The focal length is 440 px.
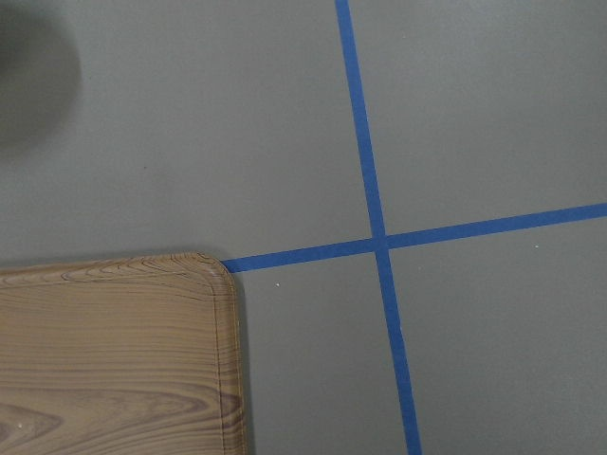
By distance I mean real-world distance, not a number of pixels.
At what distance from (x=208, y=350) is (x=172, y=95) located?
0.19 metres

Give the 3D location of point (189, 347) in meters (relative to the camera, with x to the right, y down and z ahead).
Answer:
(-0.079, 0.081, 0.304)

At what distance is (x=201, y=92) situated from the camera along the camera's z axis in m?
0.33

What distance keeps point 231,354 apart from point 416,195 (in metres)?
0.18

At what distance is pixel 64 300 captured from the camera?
30.7 centimetres

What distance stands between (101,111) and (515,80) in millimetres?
313

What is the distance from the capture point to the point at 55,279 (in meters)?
0.31

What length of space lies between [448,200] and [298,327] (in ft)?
0.47

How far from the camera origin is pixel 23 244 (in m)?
0.32

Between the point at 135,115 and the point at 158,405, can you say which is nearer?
the point at 158,405

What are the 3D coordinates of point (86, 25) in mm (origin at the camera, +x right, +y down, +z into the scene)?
(-167, -158, 338)

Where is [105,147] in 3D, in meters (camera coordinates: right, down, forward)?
(-0.148, -0.062, 0.330)

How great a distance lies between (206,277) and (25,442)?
0.543ft

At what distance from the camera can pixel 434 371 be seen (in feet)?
1.04

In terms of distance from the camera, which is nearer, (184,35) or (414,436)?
(414,436)

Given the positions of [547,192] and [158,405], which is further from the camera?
[547,192]

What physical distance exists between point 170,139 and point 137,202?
0.172 ft

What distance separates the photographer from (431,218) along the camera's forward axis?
1.069ft

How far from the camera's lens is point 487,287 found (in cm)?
32.2

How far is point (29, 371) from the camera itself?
0.30 meters

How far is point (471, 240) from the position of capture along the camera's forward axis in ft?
1.07
